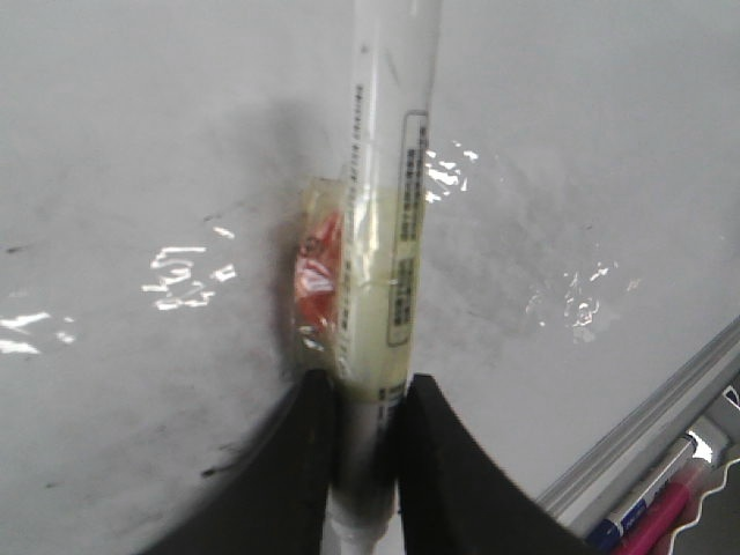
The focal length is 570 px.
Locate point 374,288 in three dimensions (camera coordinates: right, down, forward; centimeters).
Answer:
(0.1, 0.6, 9.8)

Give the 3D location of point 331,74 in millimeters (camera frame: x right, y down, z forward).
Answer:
(-9, -42, 135)

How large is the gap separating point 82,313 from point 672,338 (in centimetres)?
21.8

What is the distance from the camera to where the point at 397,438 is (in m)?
0.108

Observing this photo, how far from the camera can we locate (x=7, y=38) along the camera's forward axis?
0.096 m

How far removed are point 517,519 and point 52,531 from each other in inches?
3.12

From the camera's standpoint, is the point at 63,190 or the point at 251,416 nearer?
the point at 63,190

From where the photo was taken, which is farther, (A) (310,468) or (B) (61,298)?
(B) (61,298)

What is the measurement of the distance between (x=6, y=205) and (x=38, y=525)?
0.178 feet

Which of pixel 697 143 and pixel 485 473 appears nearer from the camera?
pixel 485 473

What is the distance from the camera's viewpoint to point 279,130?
0.414ft

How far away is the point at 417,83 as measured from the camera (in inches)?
3.56

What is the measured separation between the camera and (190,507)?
113 mm

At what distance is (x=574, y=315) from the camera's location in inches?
7.55

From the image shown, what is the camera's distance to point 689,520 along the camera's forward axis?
376 mm

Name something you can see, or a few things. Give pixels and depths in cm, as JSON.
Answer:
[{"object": "marker", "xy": [387, 231], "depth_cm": 9.5}, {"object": "rail", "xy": [648, 429], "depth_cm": 21.2}]

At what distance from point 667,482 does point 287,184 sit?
39.0 cm

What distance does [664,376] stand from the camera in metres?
0.227
